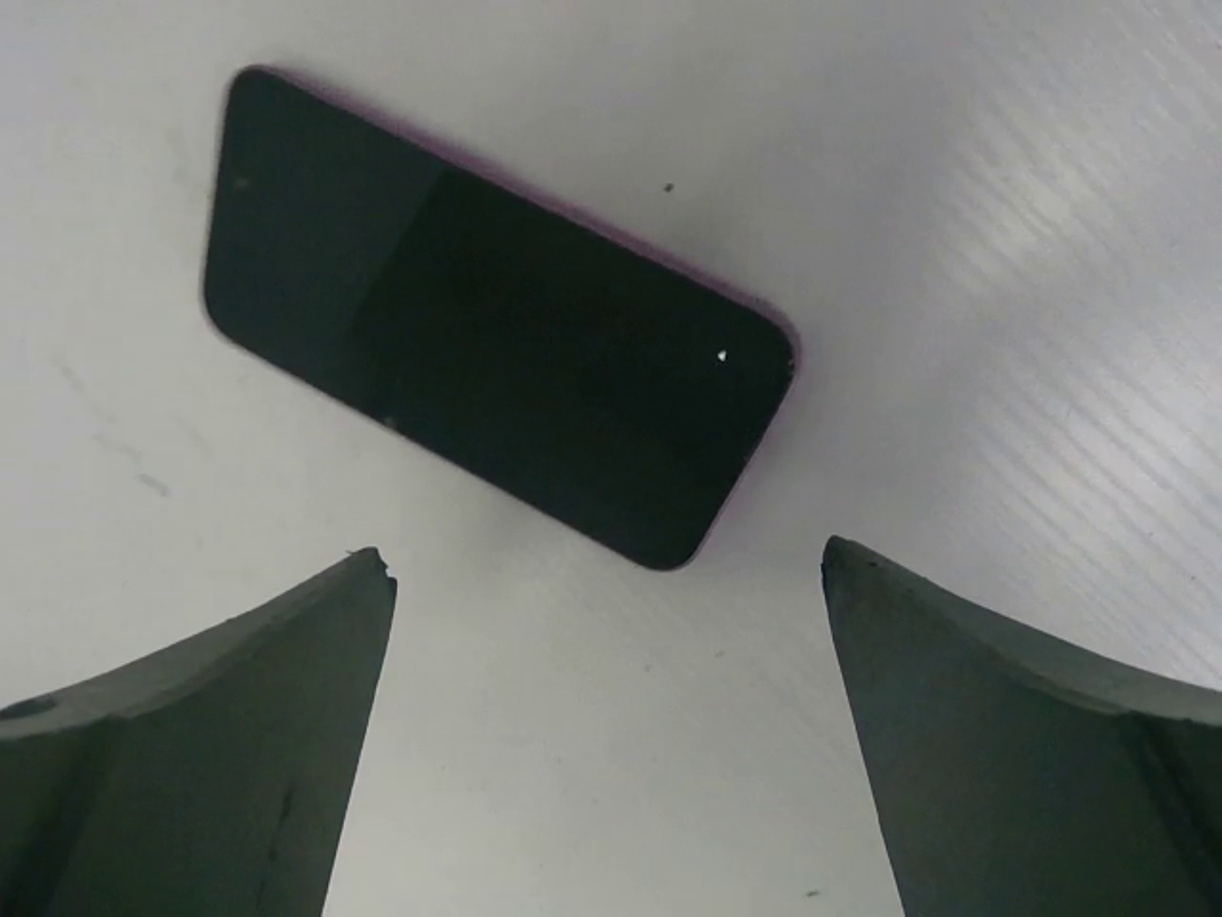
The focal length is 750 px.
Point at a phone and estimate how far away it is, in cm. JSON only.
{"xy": [608, 390], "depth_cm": 17.6}
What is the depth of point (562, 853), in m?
0.246
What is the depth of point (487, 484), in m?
0.204
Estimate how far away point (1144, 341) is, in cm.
14.2
